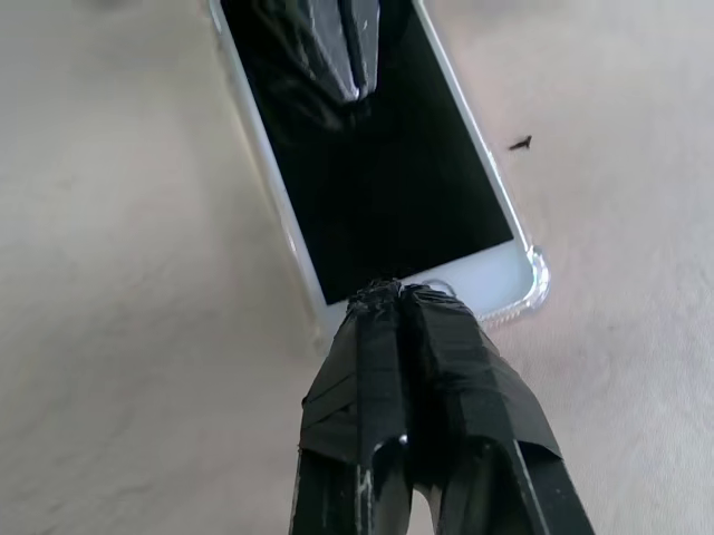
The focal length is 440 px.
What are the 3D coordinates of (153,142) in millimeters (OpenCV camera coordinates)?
(-53, -33, 117)

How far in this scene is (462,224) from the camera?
0.11 metres

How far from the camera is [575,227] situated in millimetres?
116

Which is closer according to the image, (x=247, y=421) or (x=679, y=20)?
(x=247, y=421)

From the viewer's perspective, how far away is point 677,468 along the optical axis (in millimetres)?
103

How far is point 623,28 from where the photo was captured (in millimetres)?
128

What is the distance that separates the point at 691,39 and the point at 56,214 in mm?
184

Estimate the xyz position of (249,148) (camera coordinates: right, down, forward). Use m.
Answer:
(-0.027, -0.031, 0.116)

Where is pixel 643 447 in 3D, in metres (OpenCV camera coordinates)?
(0.070, 0.043, 0.105)

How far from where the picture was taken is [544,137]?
0.394ft

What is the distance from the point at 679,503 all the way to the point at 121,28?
0.616ft

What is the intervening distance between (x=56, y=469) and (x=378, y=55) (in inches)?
5.20

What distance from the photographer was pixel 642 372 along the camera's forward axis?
0.11 metres

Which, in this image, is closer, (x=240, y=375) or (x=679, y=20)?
(x=240, y=375)

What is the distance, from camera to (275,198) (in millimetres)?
114

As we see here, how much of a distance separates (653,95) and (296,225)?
0.11 meters

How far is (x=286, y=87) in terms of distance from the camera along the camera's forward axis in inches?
4.61

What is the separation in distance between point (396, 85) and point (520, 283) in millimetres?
62

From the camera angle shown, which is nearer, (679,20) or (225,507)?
(225,507)

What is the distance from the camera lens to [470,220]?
115 millimetres
